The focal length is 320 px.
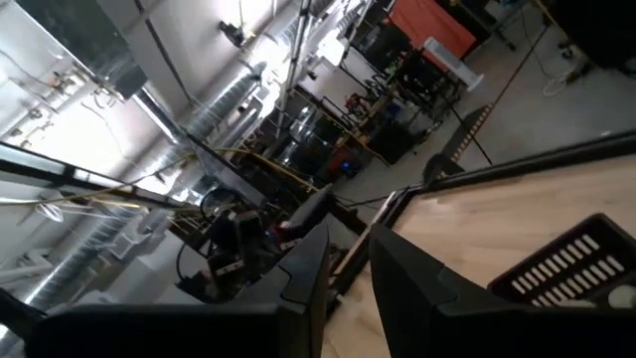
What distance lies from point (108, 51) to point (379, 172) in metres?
3.981

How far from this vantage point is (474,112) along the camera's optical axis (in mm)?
3468

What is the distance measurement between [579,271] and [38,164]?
289.0 cm

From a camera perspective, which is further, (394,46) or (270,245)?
(394,46)

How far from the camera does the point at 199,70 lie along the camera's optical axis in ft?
13.290

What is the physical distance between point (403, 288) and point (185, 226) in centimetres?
627.1

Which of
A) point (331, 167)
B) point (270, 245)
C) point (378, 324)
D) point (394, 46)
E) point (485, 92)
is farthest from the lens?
point (331, 167)

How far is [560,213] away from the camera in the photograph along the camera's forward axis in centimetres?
36.7

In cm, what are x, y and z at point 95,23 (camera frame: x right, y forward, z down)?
(-140.8, 201.5, -99.4)

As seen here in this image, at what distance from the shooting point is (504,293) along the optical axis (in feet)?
0.967

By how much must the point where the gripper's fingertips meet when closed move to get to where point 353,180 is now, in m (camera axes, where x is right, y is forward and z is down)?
(0.600, 5.782, -0.036)

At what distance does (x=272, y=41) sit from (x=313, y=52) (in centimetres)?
79.8

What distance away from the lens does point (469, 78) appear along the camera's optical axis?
13.782 ft

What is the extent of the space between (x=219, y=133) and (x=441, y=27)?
3.707 metres

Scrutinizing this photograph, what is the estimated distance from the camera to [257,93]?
17.114 ft

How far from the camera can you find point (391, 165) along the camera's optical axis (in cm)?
506.1

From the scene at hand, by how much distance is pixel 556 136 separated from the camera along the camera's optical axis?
1.932 metres

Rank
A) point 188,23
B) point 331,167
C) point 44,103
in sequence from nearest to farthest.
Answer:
point 44,103, point 188,23, point 331,167

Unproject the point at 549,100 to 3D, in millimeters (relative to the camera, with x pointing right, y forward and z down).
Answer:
(1644, 2296, -577)

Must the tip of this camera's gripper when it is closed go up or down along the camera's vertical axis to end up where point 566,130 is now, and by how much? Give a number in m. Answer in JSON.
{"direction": "up", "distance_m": 0.315}

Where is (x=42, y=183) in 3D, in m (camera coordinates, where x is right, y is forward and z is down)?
(-1.985, 2.291, 0.014)

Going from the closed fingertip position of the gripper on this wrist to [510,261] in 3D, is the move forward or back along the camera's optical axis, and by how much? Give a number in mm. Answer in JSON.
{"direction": "forward", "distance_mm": 273}

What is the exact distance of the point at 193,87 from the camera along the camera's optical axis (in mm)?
4179

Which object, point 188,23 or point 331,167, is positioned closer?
point 188,23

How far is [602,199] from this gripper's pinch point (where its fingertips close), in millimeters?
360

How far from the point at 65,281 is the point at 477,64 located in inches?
249.88

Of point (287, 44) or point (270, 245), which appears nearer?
point (270, 245)
